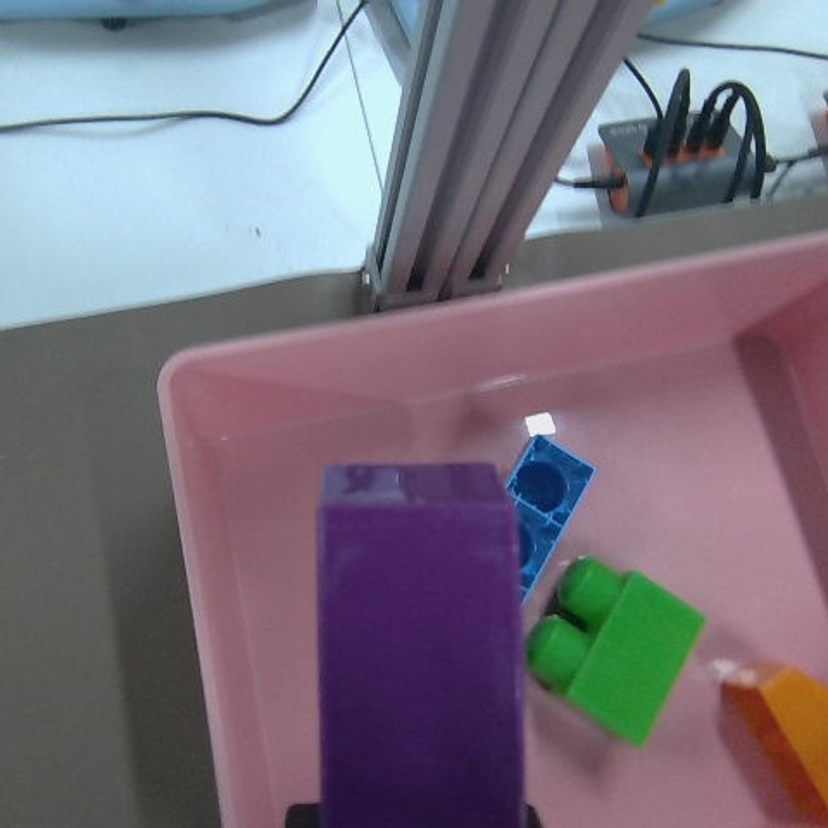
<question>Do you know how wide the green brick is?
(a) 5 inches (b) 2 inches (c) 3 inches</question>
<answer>b</answer>
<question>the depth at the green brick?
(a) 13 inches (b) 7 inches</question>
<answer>a</answer>
